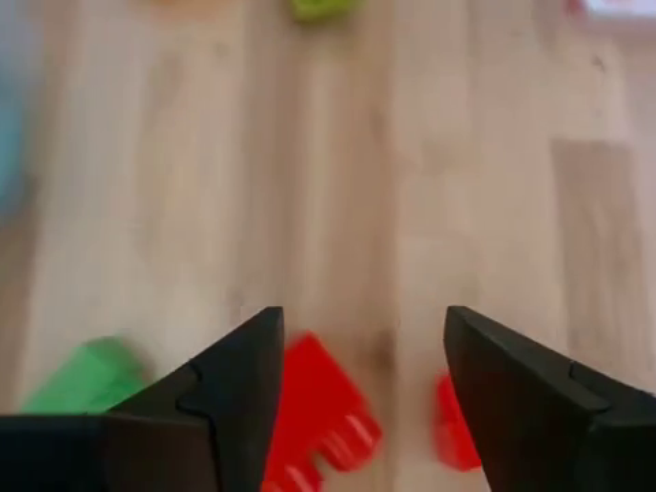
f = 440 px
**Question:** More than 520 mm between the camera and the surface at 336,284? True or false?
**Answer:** False.

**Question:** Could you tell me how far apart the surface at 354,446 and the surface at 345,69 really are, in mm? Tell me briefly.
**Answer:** My estimate is 189 mm.

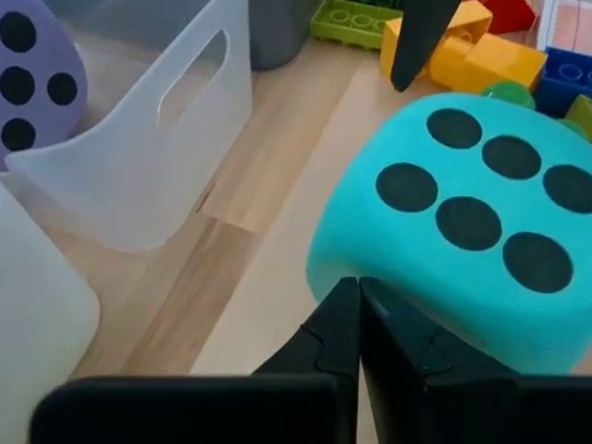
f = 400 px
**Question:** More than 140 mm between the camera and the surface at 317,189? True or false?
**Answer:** True.

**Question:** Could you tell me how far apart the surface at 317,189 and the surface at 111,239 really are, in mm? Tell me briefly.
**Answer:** My estimate is 101 mm.

